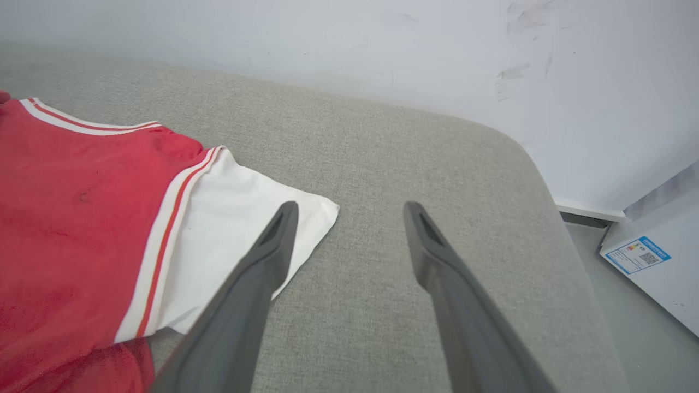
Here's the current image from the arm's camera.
Locate a pale wall and estimate the distance from the camera (meters). -> [327, 43], 0.466 meters
depth of the spot at pixel [408, 349]
(Unit: meters) -> 0.186
I'd like the distance from the camera to the spot at pixel [404, 120]. (Unit: meters) -> 0.363
